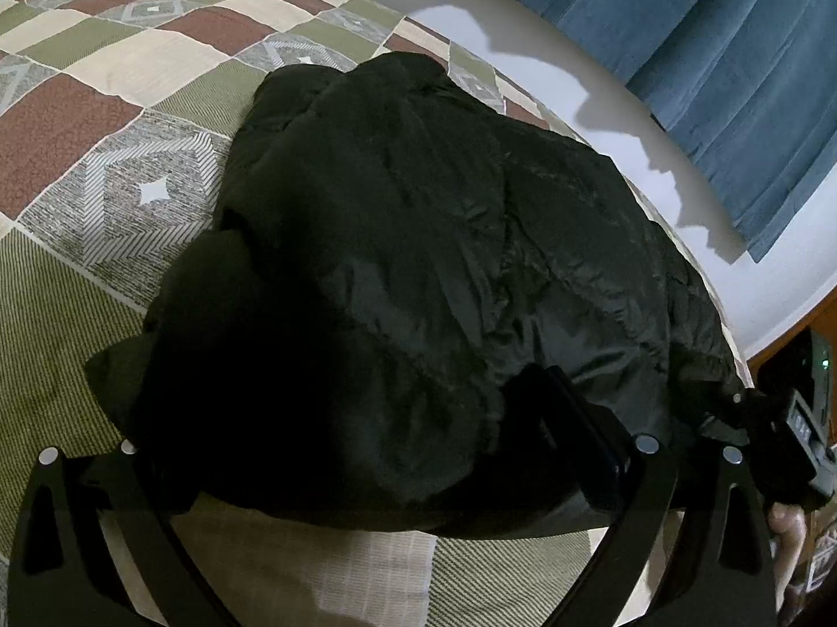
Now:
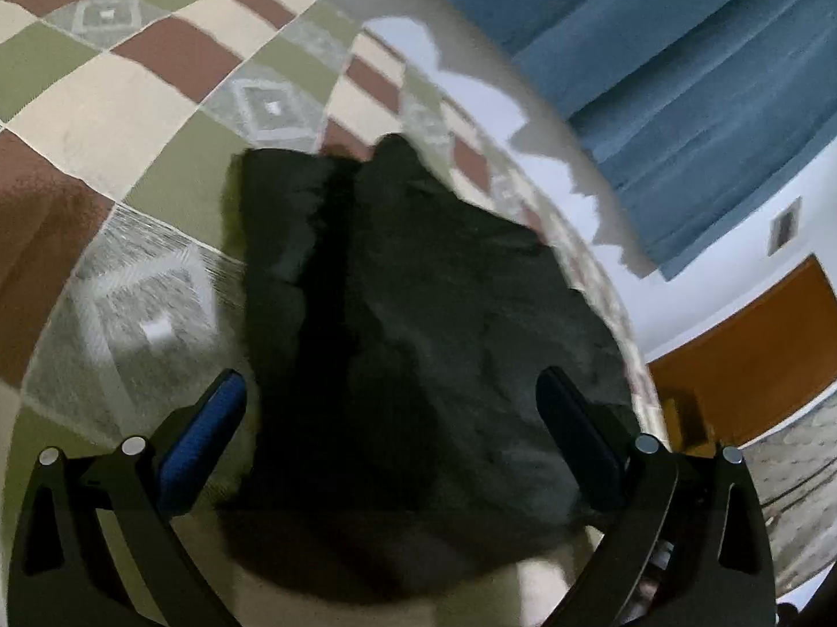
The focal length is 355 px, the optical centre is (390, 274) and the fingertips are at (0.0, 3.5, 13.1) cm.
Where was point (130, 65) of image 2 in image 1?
[171, 34]
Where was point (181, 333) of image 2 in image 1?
[174, 192]
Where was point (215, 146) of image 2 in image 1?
[243, 79]
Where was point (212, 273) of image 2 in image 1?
[218, 153]
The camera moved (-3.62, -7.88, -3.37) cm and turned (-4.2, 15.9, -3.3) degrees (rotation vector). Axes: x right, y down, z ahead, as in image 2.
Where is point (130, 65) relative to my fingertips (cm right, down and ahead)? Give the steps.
Same point in image 1: (171, 34)
Lens distortion: too large to triangulate
Estimated depth: about 16.8 cm
Right of the camera: about -18.5 cm
Down from the camera: about -14.9 cm
Offset = (right, down, depth) - fingertips = (-18.5, -14.9, 16.8) - (0.0, 3.5, 13.1) = (-18.5, -18.4, 3.7) cm
Between the fingers? no
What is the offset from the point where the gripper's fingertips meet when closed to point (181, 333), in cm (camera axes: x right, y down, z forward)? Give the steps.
Same point in image 1: (174, 192)
Lens distortion: too large to triangulate
Estimated depth: about 13.4 cm
Right of the camera: about -9.1 cm
Down from the camera: about 2.6 cm
Offset = (right, down, depth) - fingertips = (-9.1, 2.6, 13.4) - (0.0, 3.5, 13.1) = (-9.1, -0.9, 0.3) cm
Between the fingers? no
